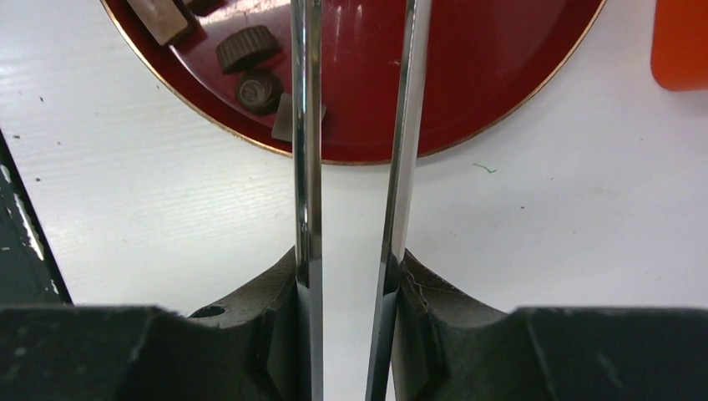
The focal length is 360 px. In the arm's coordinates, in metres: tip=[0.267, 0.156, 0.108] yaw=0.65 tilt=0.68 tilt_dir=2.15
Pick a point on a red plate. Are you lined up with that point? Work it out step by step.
Red plate: at (505, 42)
Spot straight below the gripper: (342, 195)
Offset right in the image: about 0.103 m
Offset up in the image: about 0.099 m
Image right, in the arm's axes = (cos(yaw), sin(yaw)) = (cos(0.65), sin(0.65)) = (0.796, 0.605)
Image up, in the arm's axes = (-sin(yaw), cos(yaw)) = (-0.605, 0.796)
Move = offset right * image right + offset up * image up = 0.103 * (0.796, 0.605) + 0.099 * (-0.605, 0.796) = (0.022, 0.141) m
New position = tip + move = (0.267, 0.156) + (0.022, 0.141) = (0.289, 0.297) m
Distance to move = sqrt(0.022^2 + 0.141^2) = 0.143 m
Lined up (within 0.02 m)? 0.143 >= 0.02, so no
